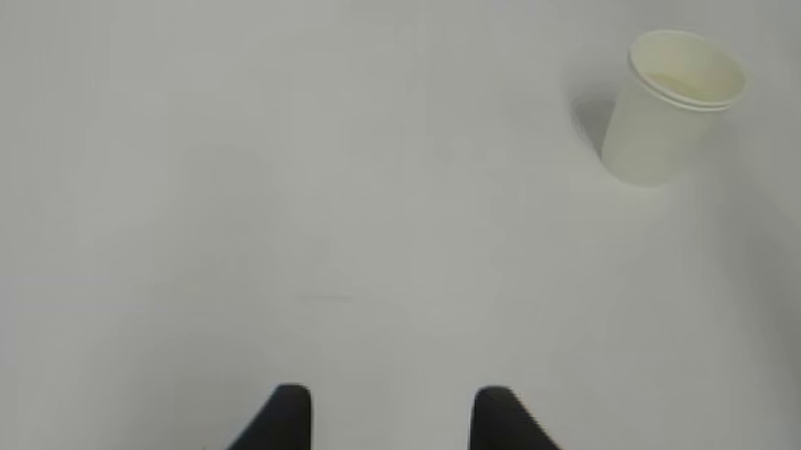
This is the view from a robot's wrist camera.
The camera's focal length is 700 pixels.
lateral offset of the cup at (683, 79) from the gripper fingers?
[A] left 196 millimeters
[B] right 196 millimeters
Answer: B
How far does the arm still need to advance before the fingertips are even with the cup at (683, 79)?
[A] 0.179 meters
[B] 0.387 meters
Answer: B
